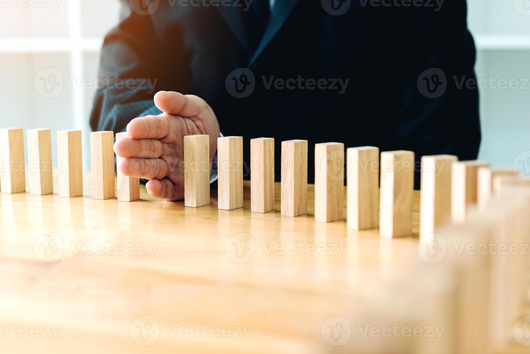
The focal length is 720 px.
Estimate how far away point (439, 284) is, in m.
0.348
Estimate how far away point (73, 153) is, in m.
0.841
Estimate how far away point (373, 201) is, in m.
0.667
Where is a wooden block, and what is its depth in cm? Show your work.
Position in the image: (396, 194)
Opposite edges: (394, 236), (398, 151)
Size in the image = sqrt((398 - 394)^2 + (236 - 151)^2) = 85 px
Physical size: about 7.4 cm
Distance = focal length * physical size / size in the image = 720 * 7.4 / 85 = 62.7 cm
